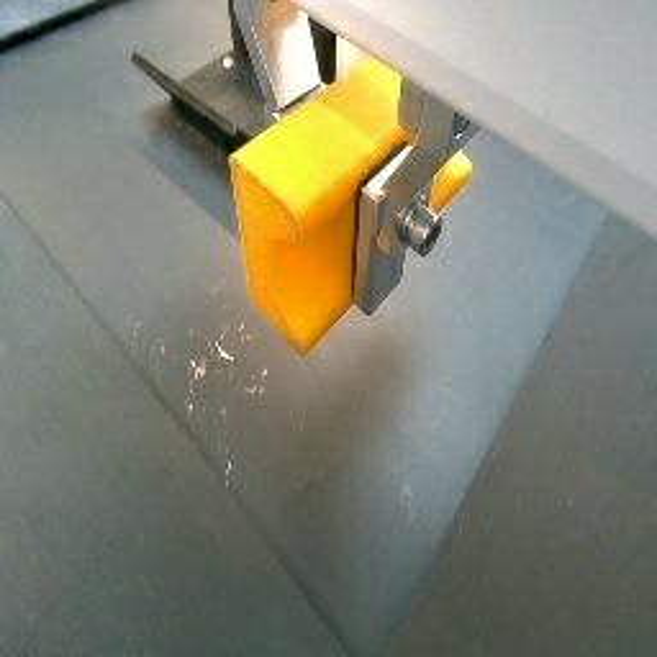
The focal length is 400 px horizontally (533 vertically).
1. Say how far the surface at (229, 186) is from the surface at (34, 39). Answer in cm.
28.1 centimetres
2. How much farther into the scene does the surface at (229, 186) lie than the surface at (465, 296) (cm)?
4.8 centimetres
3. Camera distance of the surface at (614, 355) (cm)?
17.8 centimetres
